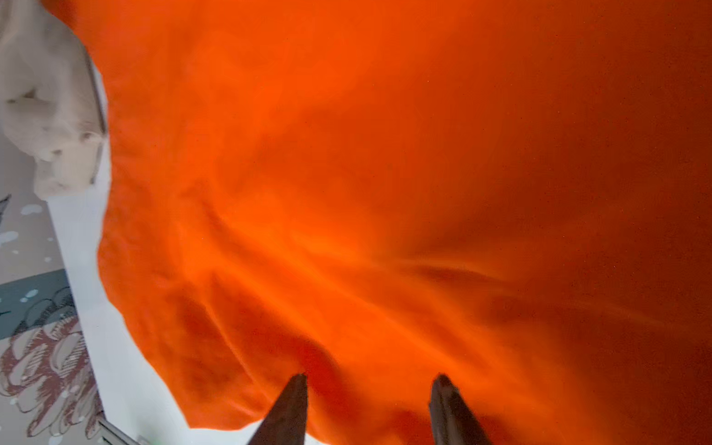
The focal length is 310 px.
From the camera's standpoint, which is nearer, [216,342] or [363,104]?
[363,104]

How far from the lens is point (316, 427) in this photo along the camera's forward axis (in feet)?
0.512

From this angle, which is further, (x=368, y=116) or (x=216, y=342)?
(x=216, y=342)

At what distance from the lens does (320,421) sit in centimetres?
15.4

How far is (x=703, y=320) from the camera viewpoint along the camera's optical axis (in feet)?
0.266

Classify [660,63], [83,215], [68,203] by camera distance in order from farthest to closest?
[68,203] > [83,215] > [660,63]

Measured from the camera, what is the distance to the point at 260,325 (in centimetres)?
19.1

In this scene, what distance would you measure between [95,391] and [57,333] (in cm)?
12.8

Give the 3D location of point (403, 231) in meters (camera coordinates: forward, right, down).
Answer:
(0.116, 0.018, 0.003)

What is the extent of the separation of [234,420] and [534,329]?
0.180 metres

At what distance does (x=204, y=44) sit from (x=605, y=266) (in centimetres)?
20.9

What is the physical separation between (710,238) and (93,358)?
77.0 cm

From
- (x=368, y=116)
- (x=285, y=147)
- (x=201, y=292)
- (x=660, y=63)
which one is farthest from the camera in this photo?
(x=201, y=292)

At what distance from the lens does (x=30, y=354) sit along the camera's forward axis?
57.8cm

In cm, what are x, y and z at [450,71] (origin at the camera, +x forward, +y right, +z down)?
(9.7, 3.1, -4.6)

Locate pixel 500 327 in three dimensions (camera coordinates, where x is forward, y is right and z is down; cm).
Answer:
(10.9, 5.2, 3.5)

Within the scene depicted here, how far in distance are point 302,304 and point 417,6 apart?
13.6cm

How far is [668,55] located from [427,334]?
0.110 meters

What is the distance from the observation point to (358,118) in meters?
0.116

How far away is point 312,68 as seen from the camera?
0.412 ft

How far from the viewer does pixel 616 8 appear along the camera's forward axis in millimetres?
77

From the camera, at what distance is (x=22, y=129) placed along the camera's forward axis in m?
0.367
